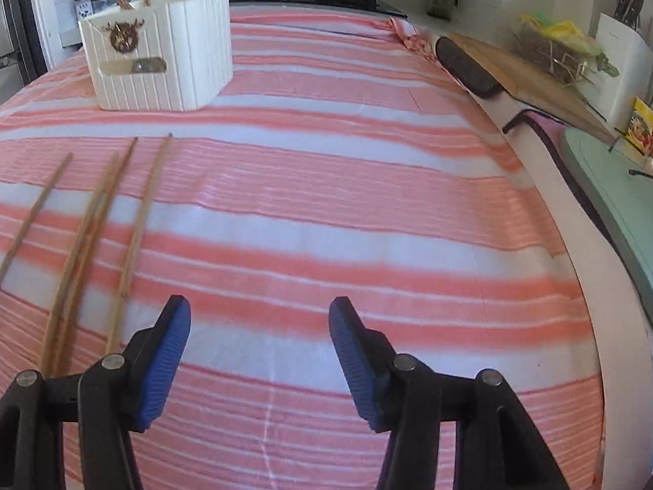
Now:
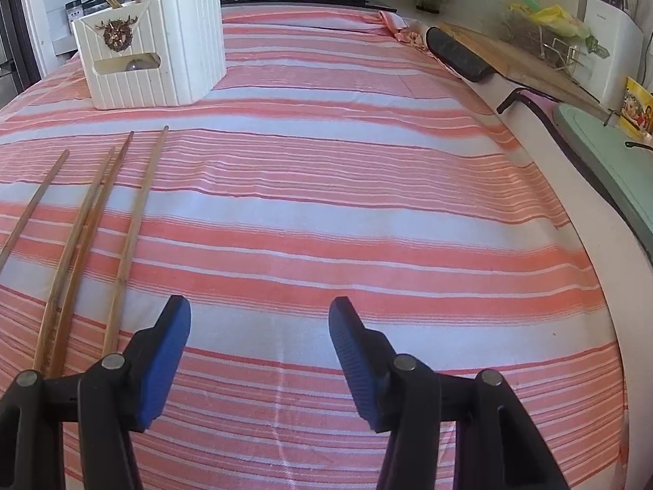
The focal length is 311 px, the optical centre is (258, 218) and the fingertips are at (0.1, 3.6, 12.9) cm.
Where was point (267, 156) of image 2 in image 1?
[270, 171]
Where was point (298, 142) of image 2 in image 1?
[302, 157]
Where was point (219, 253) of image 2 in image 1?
[218, 271]
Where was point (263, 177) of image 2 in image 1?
[265, 194]
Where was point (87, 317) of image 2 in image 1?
[89, 329]
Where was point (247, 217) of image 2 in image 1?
[248, 236]
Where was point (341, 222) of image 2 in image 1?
[340, 245]
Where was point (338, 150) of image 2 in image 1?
[341, 168]
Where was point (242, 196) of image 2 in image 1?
[243, 213]
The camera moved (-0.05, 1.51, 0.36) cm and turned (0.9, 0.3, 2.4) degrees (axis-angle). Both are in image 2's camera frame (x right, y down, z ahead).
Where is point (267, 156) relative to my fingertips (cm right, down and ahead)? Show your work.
Match in image 1: (270, 171)
Lens distortion: small
With the camera's turn undone = (270, 171) rotated by (-0.9, -0.3, -2.4) degrees = (266, 176)
Parallax in y = 176 - 156 = 20 px
Pixels from centre = 176 - 218 = -42 px
Depth = (focal length · move down - pixels from centre · move ahead) / parallax = (311 · 1.51 - (-42) · 0.36) / 20 = (469.61 - (-15.12)) / 20 = 484.73 / 20 = 24.2 cm
Right of the camera = (x - centre x) · depth / focal length = (267 - 258) · 24.2 / 311 = 0.7 cm
Down from the camera = (y - centre y) · depth / focal length = (156 - 218) · 24.2 / 311 = -4.8 cm
Offset = (right, down, depth) - fingertips = (0.7, -4.8, 24.2) - (0.1, 3.6, 12.9) = (0.6, -8.4, 11.3) cm
Is that point where the fingertips would close? no
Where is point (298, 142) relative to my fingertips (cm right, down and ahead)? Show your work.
Match in image 1: (302, 157)
Lens distortion: too large to triangulate
Depth ≈ 25.1 cm
Right of the camera ≈ 3.4 cm
Down from the camera ≈ -6.4 cm
Offset = (right, down, depth) - fingertips = (3.4, -6.4, 25.1) - (0.1, 3.6, 12.9) = (3.3, -10.0, 12.2) cm
Is that point where the fingertips would close? no
